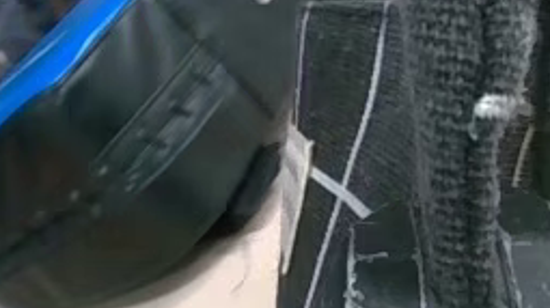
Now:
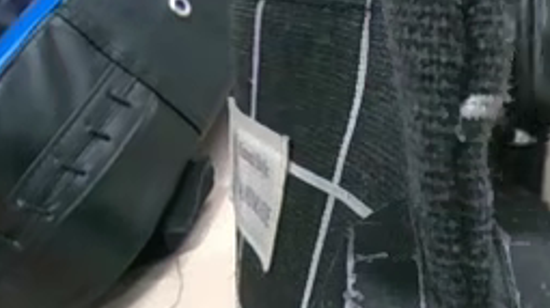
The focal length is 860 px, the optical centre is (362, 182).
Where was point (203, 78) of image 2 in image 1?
[279, 65]
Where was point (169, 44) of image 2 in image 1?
[250, 29]
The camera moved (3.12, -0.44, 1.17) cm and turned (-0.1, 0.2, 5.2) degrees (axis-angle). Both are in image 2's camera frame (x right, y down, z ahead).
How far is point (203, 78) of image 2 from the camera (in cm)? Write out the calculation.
Same point in image 1: (279, 65)
Lens distortion: small
Without the rotation = (279, 65) rotated by (0.1, -0.2, -5.2) degrees = (266, 72)
Disparity in x = 266 - 203 = 63 px
Pixels from centre = 266 - 362 = -96 px
Depth = (focal length * move right - pixels from centre * move ahead) / disparity = (860 * 3.12 - (-96) * 1.17) / 63 = (2683.2 - (-112.32)) / 63 = 2795.52 / 63 = 44.4 cm
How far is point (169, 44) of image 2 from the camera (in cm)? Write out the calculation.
Same point in image 1: (250, 29)
Lens distortion: small
Without the rotation = (250, 29) rotated by (0.1, -0.2, -5.2) degrees = (233, 38)
Disparity in x = 233 - 169 = 64 px
Pixels from centre = 233 - 362 = -129 px
Depth = (focal length * move right - pixels from centre * move ahead) / disparity = (860 * 3.12 - (-129) * 1.17) / 64 = (2683.2 - (-150.93)) / 64 = 2834.13 / 64 = 44.3 cm
